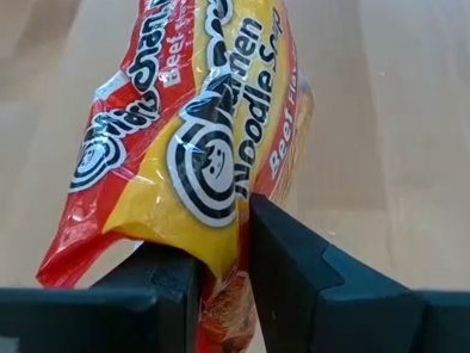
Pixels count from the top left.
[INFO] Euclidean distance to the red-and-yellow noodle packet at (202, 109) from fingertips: 1.4 in
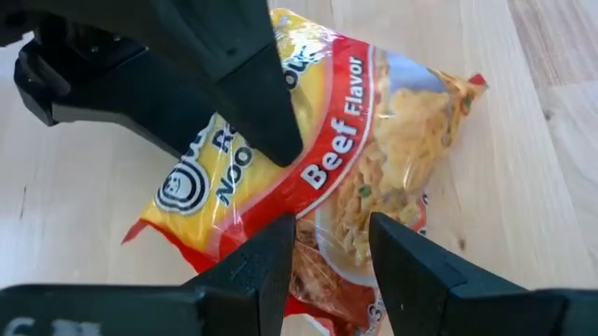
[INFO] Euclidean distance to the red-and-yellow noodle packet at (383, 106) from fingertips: 1.8 in
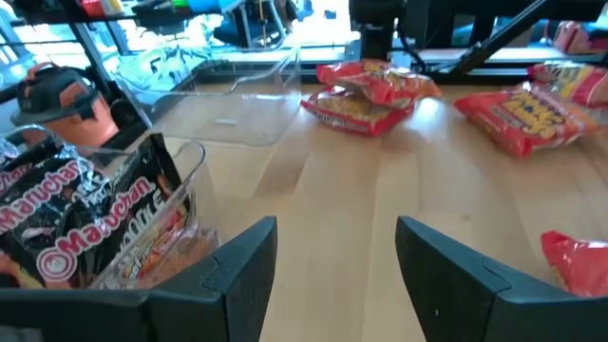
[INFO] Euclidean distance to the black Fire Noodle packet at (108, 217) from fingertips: 7.2 in
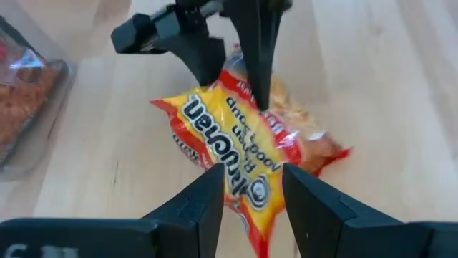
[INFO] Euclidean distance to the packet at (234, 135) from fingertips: 1.6 in
